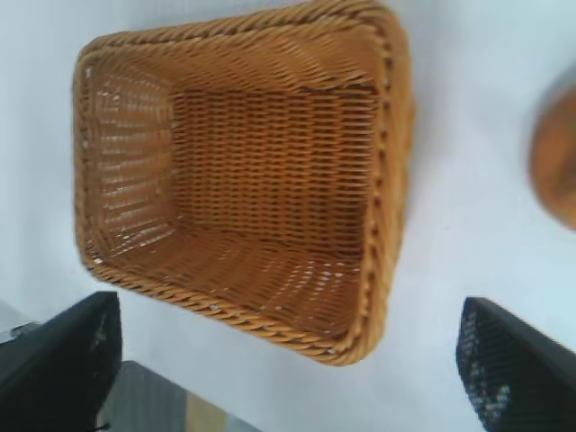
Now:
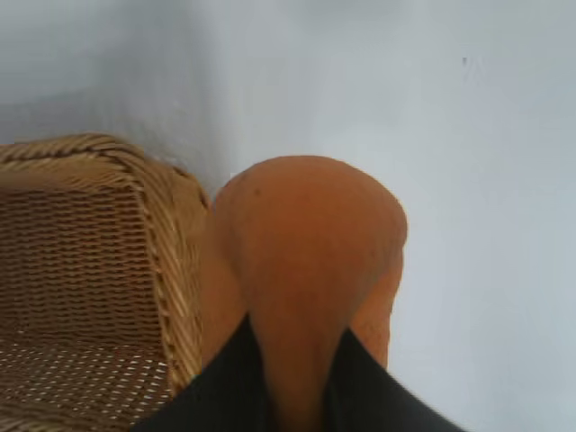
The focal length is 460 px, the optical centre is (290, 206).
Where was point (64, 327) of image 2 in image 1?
[234, 226]
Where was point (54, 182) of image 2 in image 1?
[258, 77]
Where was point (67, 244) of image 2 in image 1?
[252, 147]
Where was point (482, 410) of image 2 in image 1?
out of view
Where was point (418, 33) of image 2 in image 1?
out of view
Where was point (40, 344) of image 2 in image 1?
[210, 238]
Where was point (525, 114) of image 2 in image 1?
out of view
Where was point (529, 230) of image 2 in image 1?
out of view
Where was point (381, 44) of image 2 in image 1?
out of view
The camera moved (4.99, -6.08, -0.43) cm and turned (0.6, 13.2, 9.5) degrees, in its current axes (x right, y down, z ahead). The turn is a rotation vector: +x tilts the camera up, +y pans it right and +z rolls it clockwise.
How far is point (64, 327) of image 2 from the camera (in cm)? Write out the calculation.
Same point in image 1: (234, 226)
Lens distortion: small
With the camera's turn undone = (234, 226) rotated by (-0.6, -13.2, -9.5) degrees = (127, 251)
Shift in y = 251 − 327 = -76 px
Pixels from centre = 251 − 206 = 45 px
Depth = (focal length × move down − pixels from centre × move ahead) / shift = (460 × (-6.08) − 45 × (-0.43)) / (-76) = (-2796.8 − (-19.35)) / (-76) = -2777.45 / (-76) = 36.5 cm
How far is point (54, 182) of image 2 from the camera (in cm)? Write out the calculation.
Same point in image 1: (258, 77)
Lens distortion: small
With the camera's turn undone = (258, 77) rotated by (-0.6, -13.2, -9.5) degrees = (127, 92)
Shift in y = 92 − 182 = -90 px
Pixels from centre = 92 − 206 = -114 px
Depth = (focal length × move down − pixels from centre × move ahead) / shift = (460 × (-6.08) − (-114) × (-0.43)) / (-90) = (-2796.8 − 49.02) / (-90) = -2845.82 / (-90) = 31.6 cm
